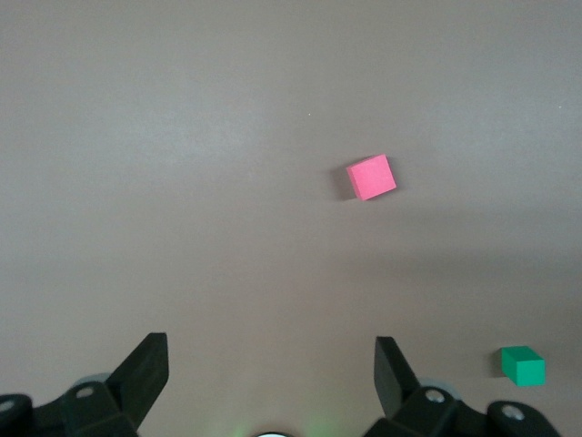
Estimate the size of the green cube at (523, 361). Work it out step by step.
Actual span ~ 6.8 cm
Edges: (522, 346), (525, 385)
Span in pixels = sqrt((525 - 522)**2 + (385 - 346)**2) = 39 px
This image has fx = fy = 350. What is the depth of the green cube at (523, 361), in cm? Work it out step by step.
Depth = focal length * actual span / span in pixels = 350 * 6.8 / 39 = 61.0 cm
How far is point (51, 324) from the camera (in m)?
0.694
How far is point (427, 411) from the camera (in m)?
0.098
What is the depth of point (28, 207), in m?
0.658
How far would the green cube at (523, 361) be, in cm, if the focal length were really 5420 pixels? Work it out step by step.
Depth = focal length * actual span / span in pixels = 5420 * 6.8 / 39 = 945.0 cm
